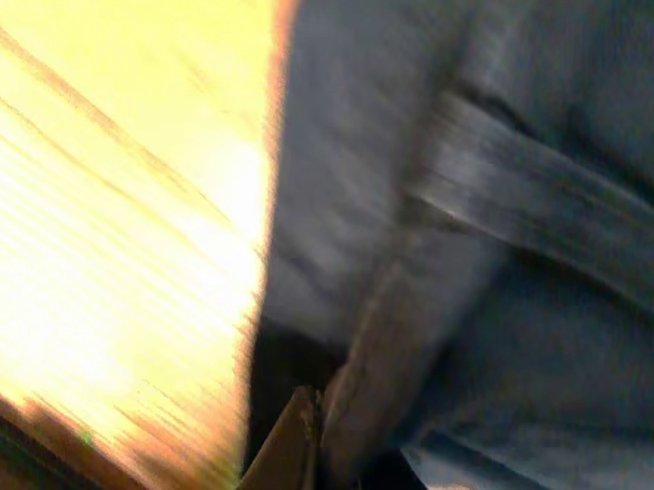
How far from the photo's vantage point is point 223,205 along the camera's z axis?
0.530 feet

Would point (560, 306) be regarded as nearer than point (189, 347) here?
Yes

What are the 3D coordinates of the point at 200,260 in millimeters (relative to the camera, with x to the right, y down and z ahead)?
(-44, 5, 168)

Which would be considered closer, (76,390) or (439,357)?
(439,357)

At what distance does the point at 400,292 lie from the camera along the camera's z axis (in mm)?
157

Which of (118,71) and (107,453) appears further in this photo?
(107,453)

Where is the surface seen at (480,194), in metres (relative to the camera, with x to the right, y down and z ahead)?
(0.048, -0.016, 0.149)

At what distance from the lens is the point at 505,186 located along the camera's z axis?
5.80 inches

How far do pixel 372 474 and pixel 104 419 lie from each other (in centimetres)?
16.9

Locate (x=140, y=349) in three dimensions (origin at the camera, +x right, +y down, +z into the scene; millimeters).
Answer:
(-71, 40, 182)

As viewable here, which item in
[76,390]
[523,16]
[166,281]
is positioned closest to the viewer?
[523,16]

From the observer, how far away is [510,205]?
0.487 feet

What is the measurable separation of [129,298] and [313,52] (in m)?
0.11

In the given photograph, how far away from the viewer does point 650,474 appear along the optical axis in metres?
0.16

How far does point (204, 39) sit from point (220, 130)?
1.13 inches

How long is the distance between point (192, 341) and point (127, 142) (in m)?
0.07

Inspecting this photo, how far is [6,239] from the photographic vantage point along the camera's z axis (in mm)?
185

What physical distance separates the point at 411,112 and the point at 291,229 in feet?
0.17

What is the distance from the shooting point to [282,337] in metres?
0.17

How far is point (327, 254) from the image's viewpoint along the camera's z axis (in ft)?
0.53

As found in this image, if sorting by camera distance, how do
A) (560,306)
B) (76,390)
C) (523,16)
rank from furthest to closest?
(76,390) > (560,306) > (523,16)

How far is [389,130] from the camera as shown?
150mm

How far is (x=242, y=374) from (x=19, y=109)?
12.5 cm
